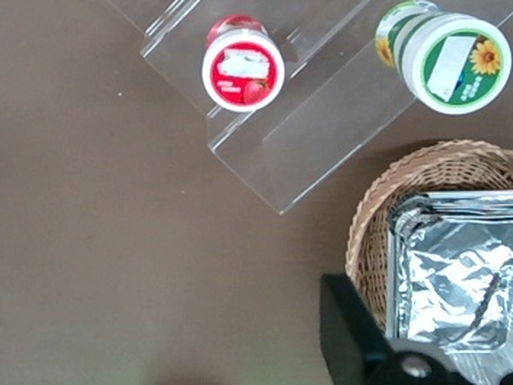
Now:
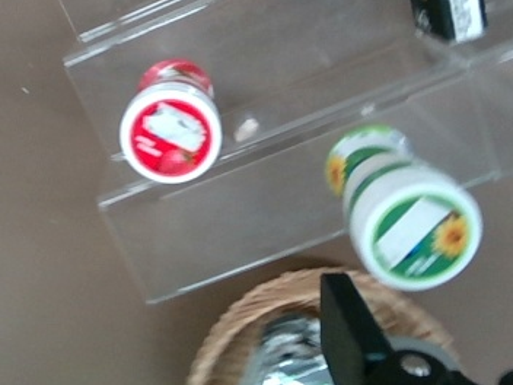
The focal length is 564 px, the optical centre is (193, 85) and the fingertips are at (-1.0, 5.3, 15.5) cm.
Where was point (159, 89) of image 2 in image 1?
[220, 40]
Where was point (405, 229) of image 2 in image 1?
[446, 66]
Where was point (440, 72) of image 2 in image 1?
out of view
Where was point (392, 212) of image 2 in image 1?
[429, 56]
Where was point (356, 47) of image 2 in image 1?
out of view
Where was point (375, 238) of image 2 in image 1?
[424, 82]
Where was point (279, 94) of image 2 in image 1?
[320, 11]
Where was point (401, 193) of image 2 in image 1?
[430, 39]
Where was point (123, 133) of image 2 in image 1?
[206, 84]
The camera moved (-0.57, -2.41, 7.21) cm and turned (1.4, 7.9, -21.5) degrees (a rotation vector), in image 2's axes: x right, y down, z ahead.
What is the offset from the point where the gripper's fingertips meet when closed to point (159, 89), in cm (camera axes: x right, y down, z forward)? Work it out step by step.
Match in image 1: (220, 40)
Lens distortion: small
Corrected for the turn = (220, 40) rotated by (-1.4, -7.9, 21.5) degrees = (156, 52)
Disparity in y = 52 − 89 = -37 px
Pixels from centre = 52 − 85 = -33 px
Depth = (focal length × move down − pixels from centre × move ahead) / disparity = (564 × (-2.41) − (-33) × 7.21) / (-37) = (-1359.24 − (-237.93)) / (-37) = -1121.31 / (-37) = 30.3 cm
Right of the camera = (x − centre x) × depth / focal length = (159 − 193) × 30.3 / 564 = -1.8 cm
Down from the camera = (y − centre y) × depth / focal length = (89 − 85) × 30.3 / 564 = 0.2 cm
Offset = (right, down, depth) − fingertips = (-1.8, 0.2, 30.3) − (-1.0, 5.3, 15.5) = (-0.8, -5.1, 14.8) cm
Would closing now pinch that exact spot? no
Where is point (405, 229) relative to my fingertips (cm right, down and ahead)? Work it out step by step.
Match in image 1: (446, 66)
Lens distortion: small
Corrected for the turn = (446, 66) rotated by (-1.4, -7.9, 21.5) degrees = (347, 156)
Disparity in y = 156 − 229 = -73 px
Pixels from centre = 156 − 85 = 71 px
Depth = (focal length × move down − pixels from centre × move ahead) / disparity = (564 × (-2.41) − 71 × 7.21) / (-73) = (-1359.24 − 511.91) / (-73) = -1871.15 / (-73) = 25.6 cm
Right of the camera = (x − centre x) × depth / focal length = (405 − 193) × 25.6 / 564 = 9.6 cm
Down from the camera = (y − centre y) × depth / focal length = (229 − 85) × 25.6 / 564 = 6.5 cm
Offset = (right, down, depth) − fingertips = (9.6, 6.5, 25.6) − (-1.0, 5.3, 15.5) = (10.6, 1.2, 10.1) cm
Would closing now pinch that exact spot? no
